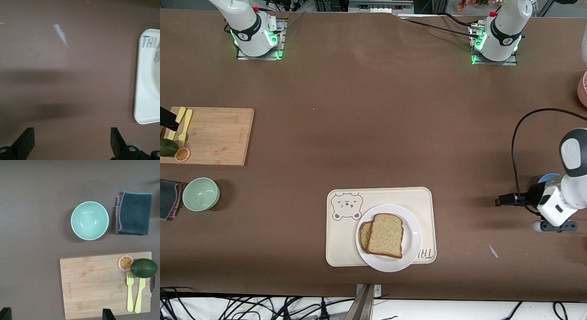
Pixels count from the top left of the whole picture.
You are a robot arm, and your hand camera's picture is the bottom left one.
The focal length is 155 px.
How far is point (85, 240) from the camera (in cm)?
55.1
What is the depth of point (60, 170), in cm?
50.8
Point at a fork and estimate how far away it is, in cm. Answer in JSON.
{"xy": [130, 291], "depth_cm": 57.0}
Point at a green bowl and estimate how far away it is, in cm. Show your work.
Location: (90, 220)
Opposite edges: (90, 201), (90, 240)
Span in pixels = 240 - 201 = 39 px
Actual span ≈ 12.1 cm
Distance from the camera = focal length · actual span / span in pixels = 155 · 12.1 / 39 = 48.1 cm
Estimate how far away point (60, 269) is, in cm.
56.8
